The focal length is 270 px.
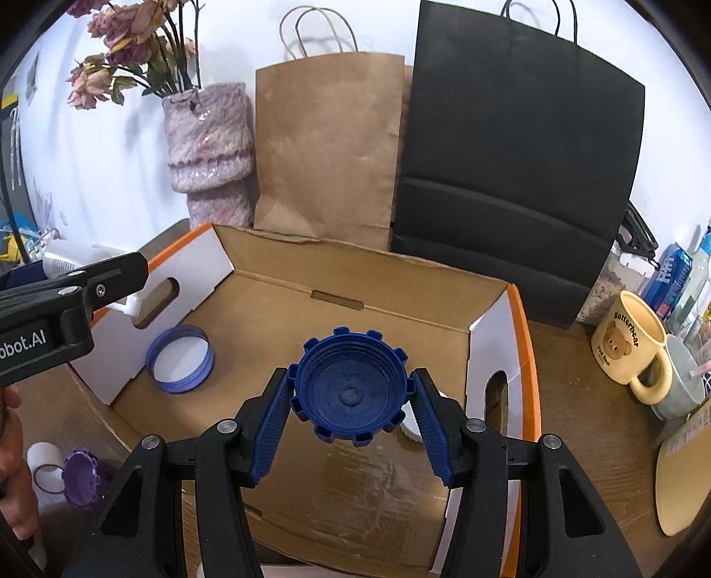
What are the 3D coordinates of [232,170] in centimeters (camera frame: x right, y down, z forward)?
(-15.7, -17.3, 30.6)

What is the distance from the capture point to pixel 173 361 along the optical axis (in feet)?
0.675

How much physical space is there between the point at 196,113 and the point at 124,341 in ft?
0.886

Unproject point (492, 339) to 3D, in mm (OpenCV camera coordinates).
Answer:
(116, 31, 202)

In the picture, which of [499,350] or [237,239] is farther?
[237,239]

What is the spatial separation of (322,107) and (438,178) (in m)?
0.159

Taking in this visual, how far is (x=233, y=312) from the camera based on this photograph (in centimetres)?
26.4

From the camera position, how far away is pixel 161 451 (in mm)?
56

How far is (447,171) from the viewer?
22.2cm

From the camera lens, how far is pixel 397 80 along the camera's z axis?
221 mm

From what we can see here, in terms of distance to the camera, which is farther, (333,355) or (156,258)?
(156,258)

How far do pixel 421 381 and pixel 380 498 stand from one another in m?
0.103

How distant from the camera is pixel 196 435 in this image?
6.40 inches

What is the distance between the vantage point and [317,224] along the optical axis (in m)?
0.333

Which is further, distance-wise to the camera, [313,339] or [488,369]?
[488,369]

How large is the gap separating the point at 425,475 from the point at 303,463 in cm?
8.3

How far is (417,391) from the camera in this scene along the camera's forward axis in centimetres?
10.2
